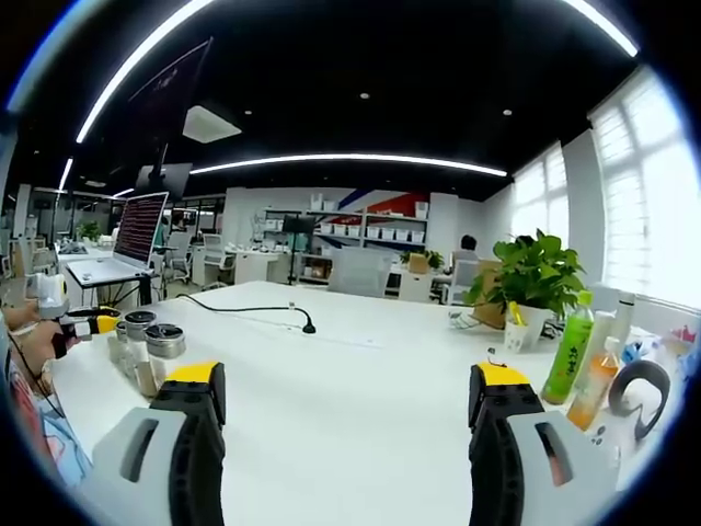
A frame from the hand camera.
Query: What's farther from the viewpoint: the potted plant at (533, 279) or the point at (298, 150)?
A: the point at (298, 150)
B: the potted plant at (533, 279)
Result: A
Query: Looking at this photo, is the point at (370, 198) farther from the camera than the point at (162, 339)?
A: Yes
B: No
Result: A
Query: Is the gap between the camera and the point at (382, 201) smaller than 10 meters?
A: Yes
B: No
Result: A
Query: Is the point at (215, 99) set back farther from the camera than the point at (363, 193)?
A: Yes
B: No
Result: B
Query: In this photo, does the point at (244, 205) lie less than 2 meters from the point the shot was taken from?
A: Yes
B: No
Result: B
